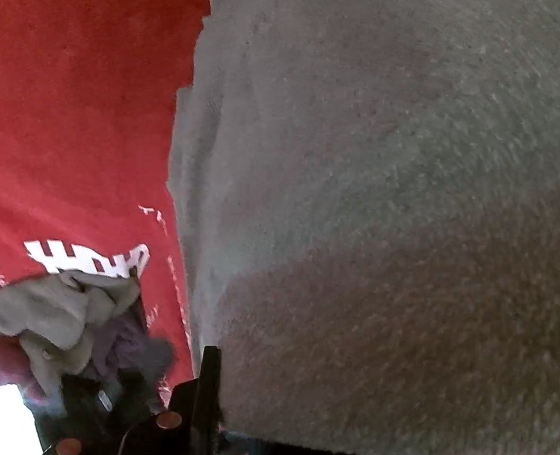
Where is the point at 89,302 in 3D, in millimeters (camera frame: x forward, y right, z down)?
(693, -470, 176)

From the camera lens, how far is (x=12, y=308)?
62.5 cm

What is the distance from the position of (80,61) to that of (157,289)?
1.616 ft

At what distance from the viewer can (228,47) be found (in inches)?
7.07

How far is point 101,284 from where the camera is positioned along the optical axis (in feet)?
2.309

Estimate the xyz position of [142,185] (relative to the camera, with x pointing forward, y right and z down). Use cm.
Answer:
(42.0, -18.7, -6.2)

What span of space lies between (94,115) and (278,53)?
0.760 feet

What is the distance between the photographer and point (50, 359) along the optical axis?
673 mm

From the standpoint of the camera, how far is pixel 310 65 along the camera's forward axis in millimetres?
121

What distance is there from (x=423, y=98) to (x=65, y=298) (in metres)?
0.832

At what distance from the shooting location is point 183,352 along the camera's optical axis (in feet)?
1.751

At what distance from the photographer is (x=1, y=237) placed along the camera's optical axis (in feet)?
1.550

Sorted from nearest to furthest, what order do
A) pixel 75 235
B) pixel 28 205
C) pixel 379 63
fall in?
pixel 379 63, pixel 28 205, pixel 75 235

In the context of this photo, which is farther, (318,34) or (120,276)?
(120,276)

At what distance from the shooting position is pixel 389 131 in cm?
9.2

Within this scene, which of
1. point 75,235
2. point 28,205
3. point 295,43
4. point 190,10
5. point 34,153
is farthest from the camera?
point 75,235

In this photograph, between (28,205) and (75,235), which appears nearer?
(28,205)

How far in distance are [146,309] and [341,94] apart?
0.726m

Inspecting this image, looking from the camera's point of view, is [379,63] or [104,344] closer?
[379,63]

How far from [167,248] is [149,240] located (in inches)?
4.43

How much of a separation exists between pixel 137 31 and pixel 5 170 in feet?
0.882

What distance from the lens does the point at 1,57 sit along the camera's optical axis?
0.174 meters

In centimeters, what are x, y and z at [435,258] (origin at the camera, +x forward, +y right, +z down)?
(7.1, 3.7, 0.6)
